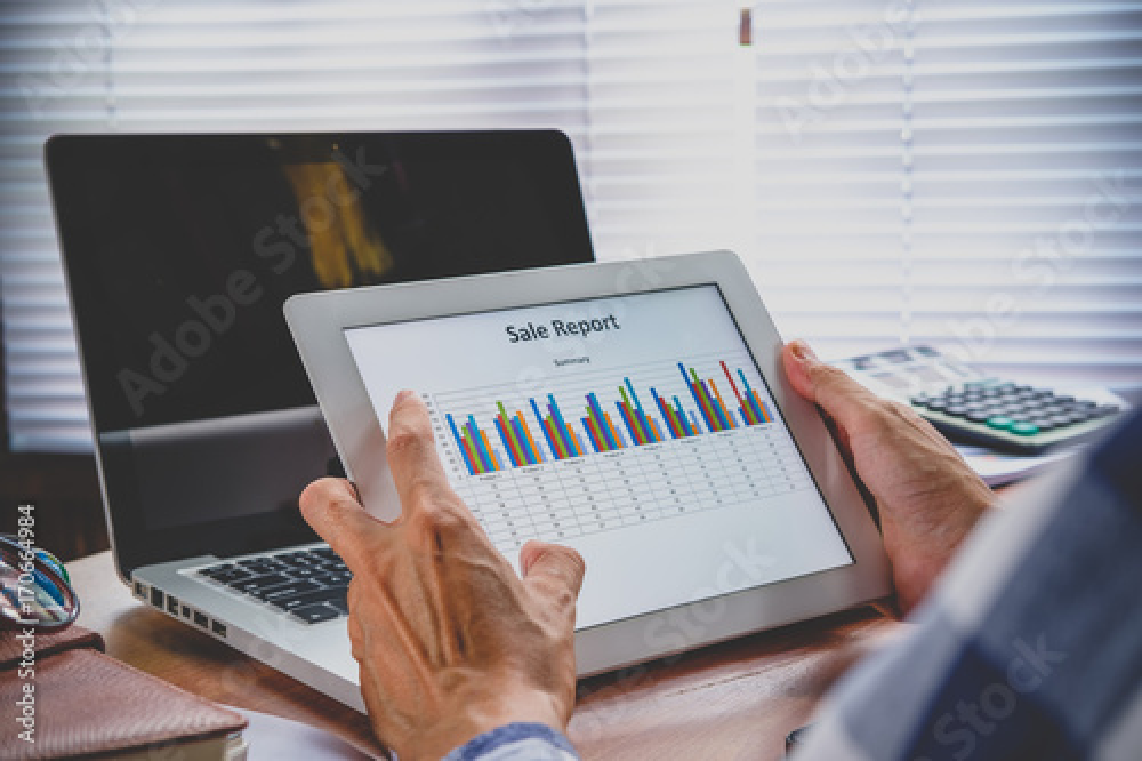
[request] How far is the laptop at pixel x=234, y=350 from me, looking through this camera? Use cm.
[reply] 81.2
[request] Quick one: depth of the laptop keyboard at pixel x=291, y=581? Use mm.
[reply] 720
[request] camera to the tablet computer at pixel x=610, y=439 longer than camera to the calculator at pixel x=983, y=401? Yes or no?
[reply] no
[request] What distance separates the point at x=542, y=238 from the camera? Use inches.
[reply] 34.2
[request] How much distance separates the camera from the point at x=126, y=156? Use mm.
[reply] 789
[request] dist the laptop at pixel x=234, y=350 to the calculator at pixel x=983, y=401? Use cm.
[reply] 44.1
